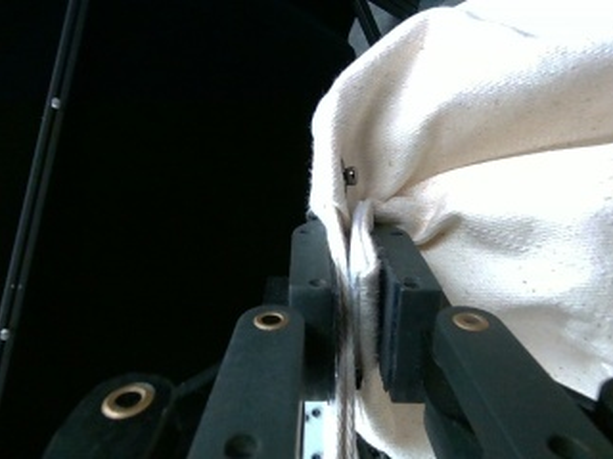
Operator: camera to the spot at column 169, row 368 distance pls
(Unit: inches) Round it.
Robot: 49 inches
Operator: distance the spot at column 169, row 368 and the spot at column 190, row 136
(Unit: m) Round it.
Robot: 0.69 metres
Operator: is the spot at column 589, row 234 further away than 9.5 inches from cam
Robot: nope
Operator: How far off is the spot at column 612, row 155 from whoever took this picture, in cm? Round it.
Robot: 16 centimetres
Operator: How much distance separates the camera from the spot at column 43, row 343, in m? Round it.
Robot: 1.03 metres
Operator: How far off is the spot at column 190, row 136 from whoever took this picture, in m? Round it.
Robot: 1.22 metres
